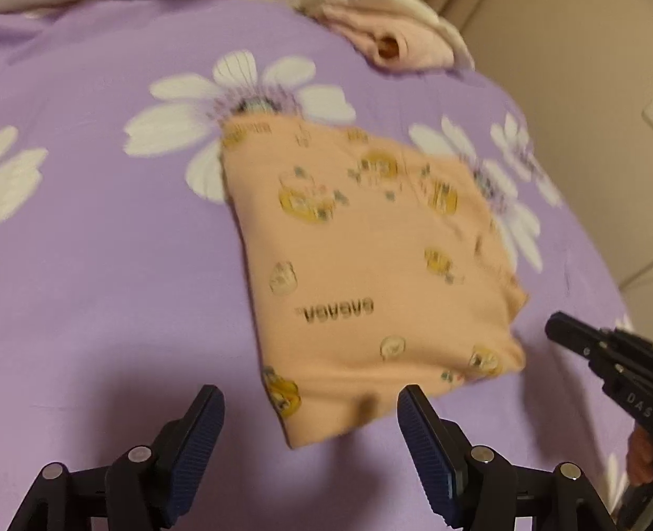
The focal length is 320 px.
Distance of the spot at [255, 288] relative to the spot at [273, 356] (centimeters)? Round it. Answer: Around 4cm.
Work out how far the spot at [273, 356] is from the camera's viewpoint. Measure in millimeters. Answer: Roughly 143mm from the viewpoint.
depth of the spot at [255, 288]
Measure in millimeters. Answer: I'd say 162mm.
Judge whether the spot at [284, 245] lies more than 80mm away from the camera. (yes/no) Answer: yes
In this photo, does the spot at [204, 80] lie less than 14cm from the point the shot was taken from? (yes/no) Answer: no
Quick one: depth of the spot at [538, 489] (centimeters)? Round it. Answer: It's roughly 6cm from the lens.
